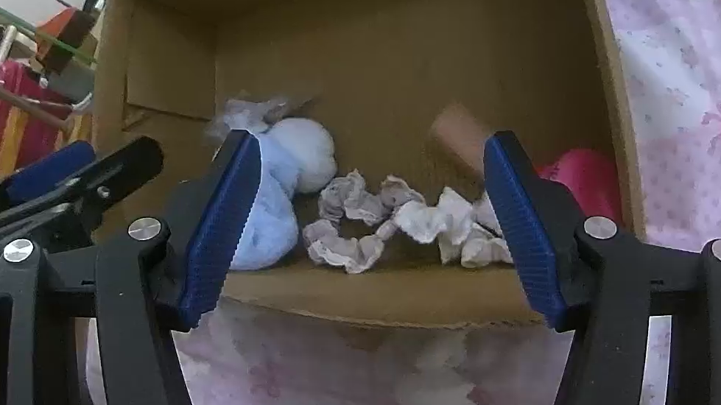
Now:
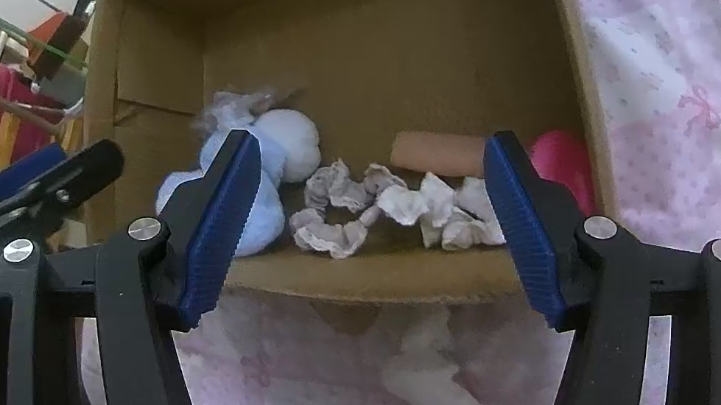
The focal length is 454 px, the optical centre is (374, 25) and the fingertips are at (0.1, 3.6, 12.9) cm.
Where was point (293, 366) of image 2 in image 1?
[304, 379]
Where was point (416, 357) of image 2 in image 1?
[431, 374]
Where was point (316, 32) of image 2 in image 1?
[332, 38]
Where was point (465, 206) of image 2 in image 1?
[484, 222]
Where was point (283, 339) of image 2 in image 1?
[294, 351]
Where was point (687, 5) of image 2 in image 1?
[713, 19]
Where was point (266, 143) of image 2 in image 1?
[278, 152]
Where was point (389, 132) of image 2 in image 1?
[406, 143]
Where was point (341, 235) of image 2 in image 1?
[356, 249]
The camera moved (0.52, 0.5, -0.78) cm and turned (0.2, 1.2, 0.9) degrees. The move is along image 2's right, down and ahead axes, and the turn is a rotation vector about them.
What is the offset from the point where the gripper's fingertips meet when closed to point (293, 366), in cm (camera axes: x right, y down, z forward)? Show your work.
Match in image 1: (304, 379)
Lens distortion: too large to triangulate
Depth ≈ 20.2 cm
Right of the camera ≈ -4.6 cm
Down from the camera ≈ 19.4 cm
From the fingertips = (right, down, depth) − fingertips = (-4.6, 19.4, 20.2) − (0.1, 3.6, 12.9) = (-4.7, 15.8, 7.3) cm
Between the fingers? no
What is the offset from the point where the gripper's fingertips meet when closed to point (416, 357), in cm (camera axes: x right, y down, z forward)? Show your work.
Match in image 1: (431, 374)
Lens distortion: too large to triangulate
Depth ≈ 15.9 cm
Right of the camera ≈ 1.8 cm
Down from the camera ≈ 14.5 cm
From the fingertips = (right, down, depth) − fingertips = (1.8, 14.5, 15.9) − (0.1, 3.6, 12.9) = (1.7, 10.9, 3.0) cm
Between the fingers? no
